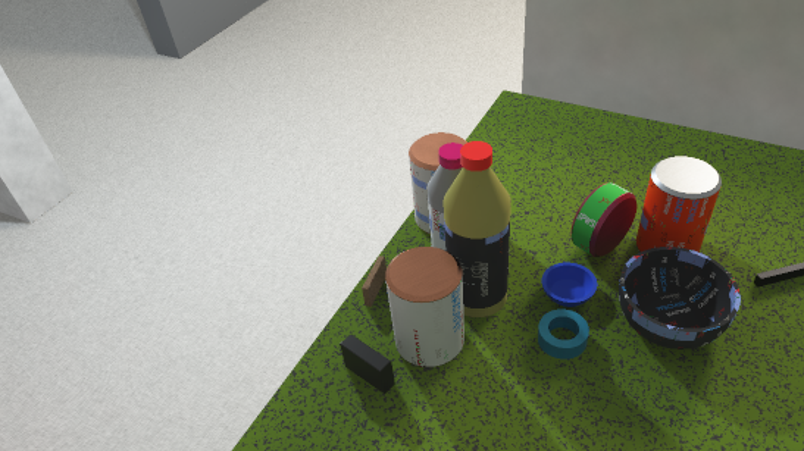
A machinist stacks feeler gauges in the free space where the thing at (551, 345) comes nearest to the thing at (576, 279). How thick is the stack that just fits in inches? 0.5
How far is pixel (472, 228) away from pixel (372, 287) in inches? 6.4
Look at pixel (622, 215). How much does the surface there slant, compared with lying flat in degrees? 90
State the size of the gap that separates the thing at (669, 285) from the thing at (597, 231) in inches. 1.8
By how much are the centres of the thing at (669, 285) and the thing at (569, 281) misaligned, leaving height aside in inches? 4.4
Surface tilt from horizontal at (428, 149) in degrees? 0
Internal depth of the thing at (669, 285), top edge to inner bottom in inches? 1.9
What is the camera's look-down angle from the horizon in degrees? 42
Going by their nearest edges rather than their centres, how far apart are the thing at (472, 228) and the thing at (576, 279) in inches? 1.5
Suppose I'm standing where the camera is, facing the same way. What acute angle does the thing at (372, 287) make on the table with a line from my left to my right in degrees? 70
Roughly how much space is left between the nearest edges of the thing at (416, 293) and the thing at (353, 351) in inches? 1.1
